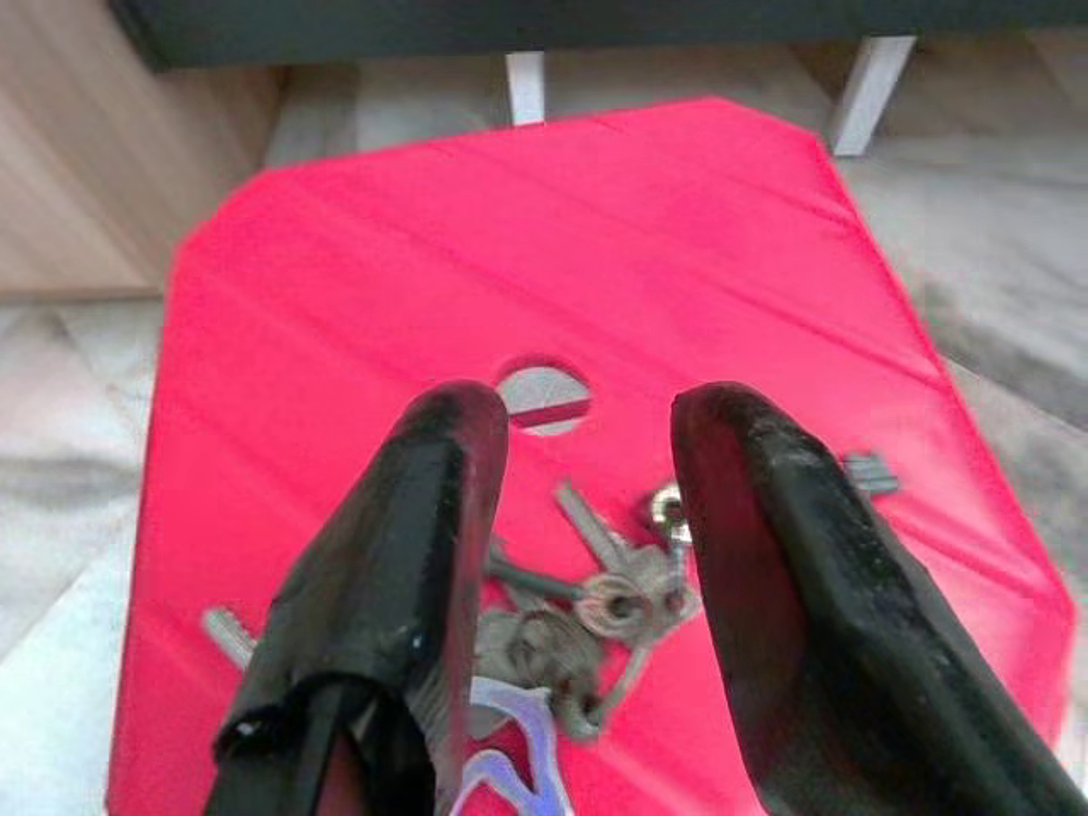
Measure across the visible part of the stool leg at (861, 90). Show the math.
Actual size ~ 5.0 cm
Endpoints: (848, 84), (887, 101)
Size in the image = sqrt((887 - 848)**2 + (101 - 84)**2) = 43 px
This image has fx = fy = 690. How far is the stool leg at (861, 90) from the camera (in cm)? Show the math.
Depth = focal length * actual size / size in the image = 690 * 5.0 / 43 = 80.2 cm
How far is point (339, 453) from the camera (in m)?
0.22
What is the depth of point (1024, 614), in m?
0.18
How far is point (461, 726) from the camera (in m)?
0.07
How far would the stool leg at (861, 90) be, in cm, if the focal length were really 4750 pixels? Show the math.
Depth = focal length * actual size / size in the image = 4750 * 5.0 / 43 = 552.3 cm
